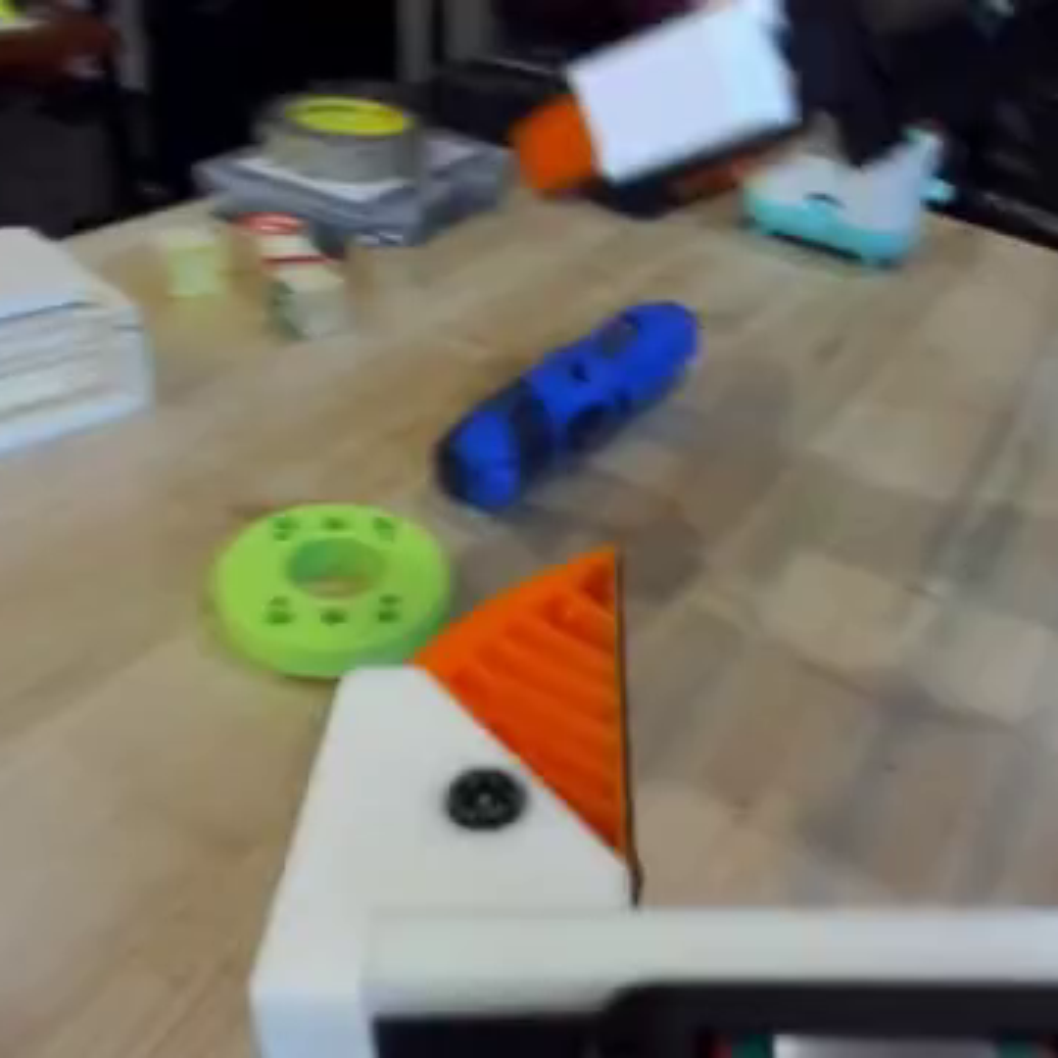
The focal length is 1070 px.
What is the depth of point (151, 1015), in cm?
28.6
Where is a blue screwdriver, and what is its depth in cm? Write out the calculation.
Location: (574, 398)
Edge pixels: (539, 361), (600, 444)
Span in the image = √((600 − 539)² + (444 − 361)²) = 103 px
True span ≈ 5.1 cm
Depth = focal length × true span / span in the image = 1070 × 5.1 / 103 = 53.0 cm
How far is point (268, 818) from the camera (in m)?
0.341
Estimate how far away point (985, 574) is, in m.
0.509
